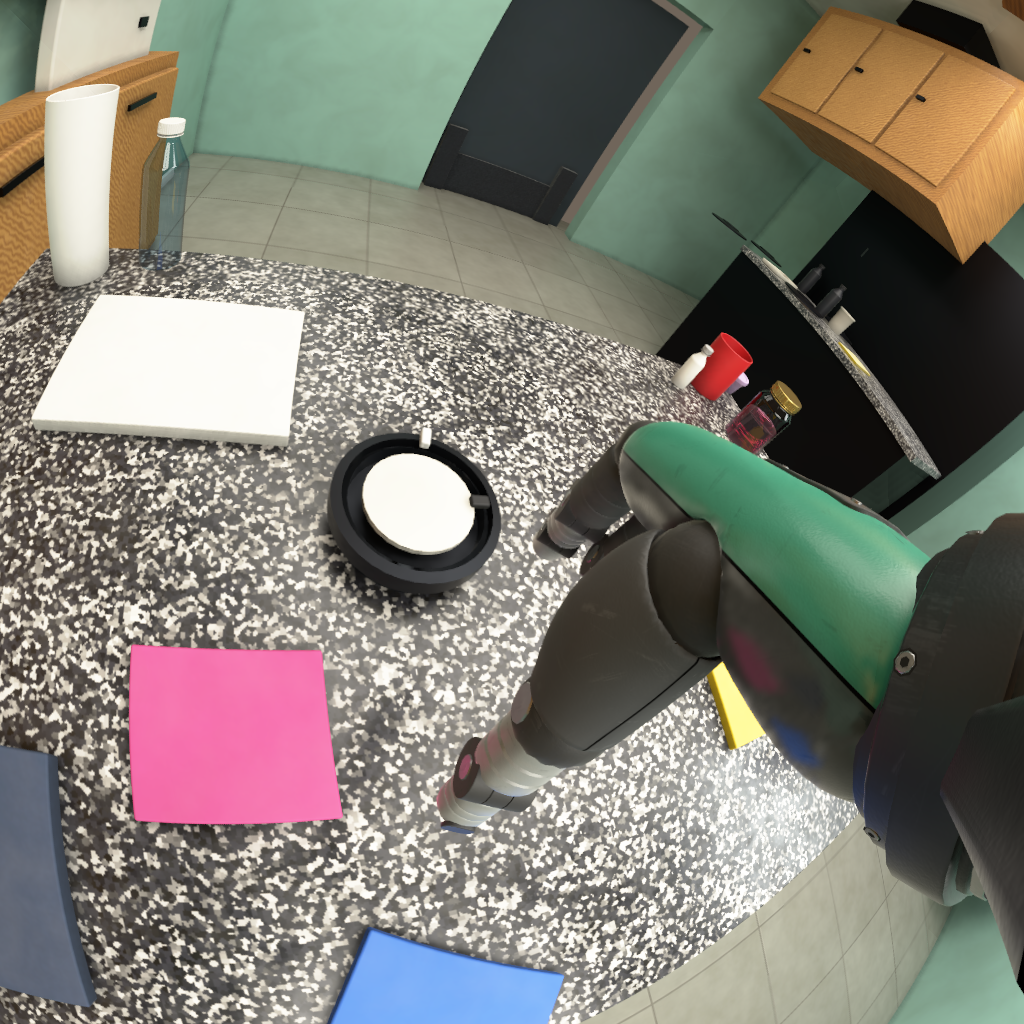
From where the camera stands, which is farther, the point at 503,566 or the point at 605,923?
the point at 503,566

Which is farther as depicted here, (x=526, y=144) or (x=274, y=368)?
(x=526, y=144)

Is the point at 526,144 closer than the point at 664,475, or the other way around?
the point at 664,475

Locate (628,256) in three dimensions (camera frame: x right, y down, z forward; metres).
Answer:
(1.009, -2.213, 3.667)

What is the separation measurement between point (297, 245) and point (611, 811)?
241.2 cm

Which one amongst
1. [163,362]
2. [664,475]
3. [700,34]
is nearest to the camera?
[664,475]

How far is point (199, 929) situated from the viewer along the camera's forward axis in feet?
0.52

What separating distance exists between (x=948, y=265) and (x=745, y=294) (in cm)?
120.1

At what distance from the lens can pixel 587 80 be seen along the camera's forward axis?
2.42m

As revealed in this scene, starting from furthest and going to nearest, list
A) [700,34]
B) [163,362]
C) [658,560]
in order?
[700,34] > [163,362] > [658,560]

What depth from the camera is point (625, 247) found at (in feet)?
11.75

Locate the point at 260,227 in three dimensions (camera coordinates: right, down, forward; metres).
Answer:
(-1.232, -1.393, 1.835)

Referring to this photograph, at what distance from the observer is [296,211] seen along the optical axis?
2.04 metres

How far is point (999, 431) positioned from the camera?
1.36m

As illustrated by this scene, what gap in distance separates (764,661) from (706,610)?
1.8cm

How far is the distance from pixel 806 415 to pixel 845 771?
87.92 inches

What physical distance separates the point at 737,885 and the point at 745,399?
225.0 centimetres

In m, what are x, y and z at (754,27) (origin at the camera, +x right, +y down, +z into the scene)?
(1.738, -3.472, 1.832)

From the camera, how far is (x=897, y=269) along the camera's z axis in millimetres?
1759

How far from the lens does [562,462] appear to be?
1.686 feet

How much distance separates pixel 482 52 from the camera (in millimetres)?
2016

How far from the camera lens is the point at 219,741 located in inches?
8.81

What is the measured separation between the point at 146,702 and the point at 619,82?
4.08m
